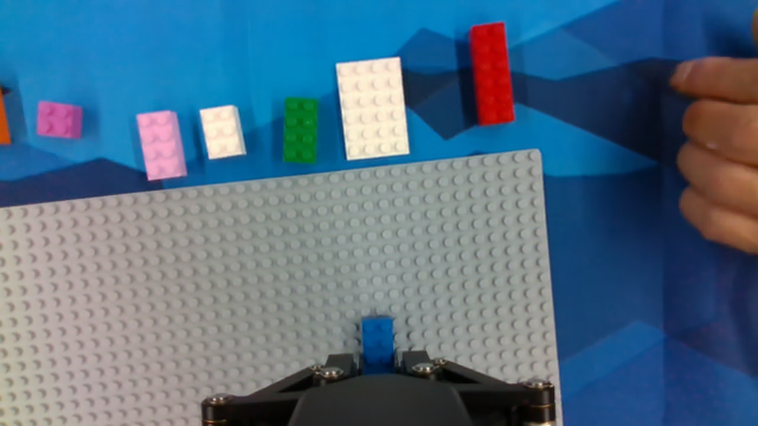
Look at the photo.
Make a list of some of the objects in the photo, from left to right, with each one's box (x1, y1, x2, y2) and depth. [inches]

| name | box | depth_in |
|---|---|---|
| gray lego baseplate | [0, 150, 559, 426] | 11.0 |
| orange lego brick | [0, 91, 11, 144] | 10.5 |
| pink lego brick | [37, 101, 83, 138] | 10.3 |
| pink lego brick | [137, 111, 187, 181] | 10.4 |
| white lego brick | [200, 105, 246, 160] | 10.4 |
| green lego brick | [283, 98, 317, 163] | 10.4 |
| white lego brick | [336, 58, 410, 160] | 10.6 |
| red lego brick | [470, 22, 515, 125] | 10.4 |

